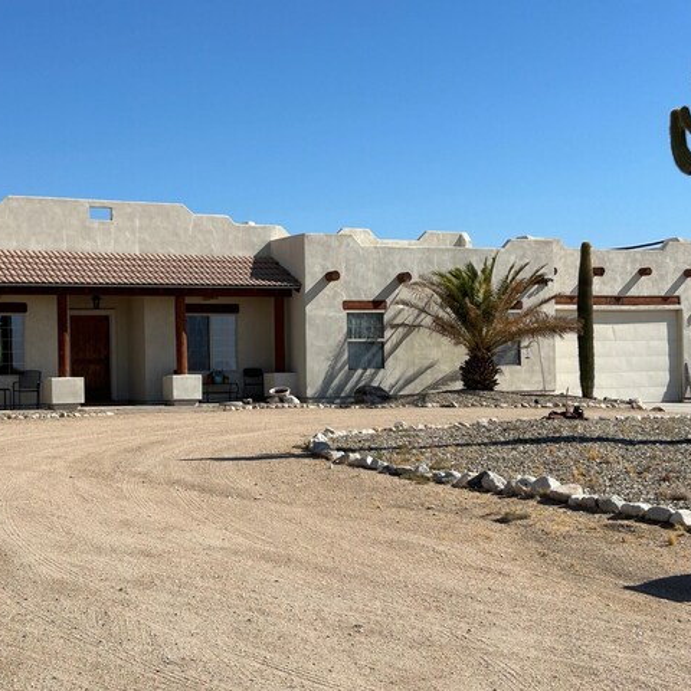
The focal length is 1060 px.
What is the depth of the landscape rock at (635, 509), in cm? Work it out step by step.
Edge pixels: (619, 508), (647, 509)
Real span ~ 26.1 cm
Span in the image = sqrt((647 - 619)**2 + (509 - 508)**2) = 28 px
Distance from the camera = focal length * real span / span in the image = 1060 * 26.1 / 28 = 988.1 cm
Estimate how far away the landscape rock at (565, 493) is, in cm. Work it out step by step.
Edge pixels: (548, 499), (581, 487)
Real span ~ 35.0 cm
Span in the image = sqrt((581 - 548)**2 + (499 - 487)**2) = 35 px
Distance from the camera = focal length * real span / span in the image = 1060 * 35.0 / 35 = 1060.0 cm
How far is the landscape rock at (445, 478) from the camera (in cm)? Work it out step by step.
Edge pixels: (432, 476), (461, 477)
Real span ~ 32.6 cm
Span in the image = sqrt((461 - 432)**2 + (477 - 476)**2) = 29 px
Distance from the camera = focal length * real span / span in the image = 1060 * 32.6 / 29 = 1191.6 cm
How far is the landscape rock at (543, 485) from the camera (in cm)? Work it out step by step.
Edge pixels: (531, 484), (560, 484)
Real span ~ 29.7 cm
Span in the image = 560 - 531 = 29 px
Distance from the camera = focal length * real span / span in the image = 1060 * 29.7 / 29 = 1085.6 cm
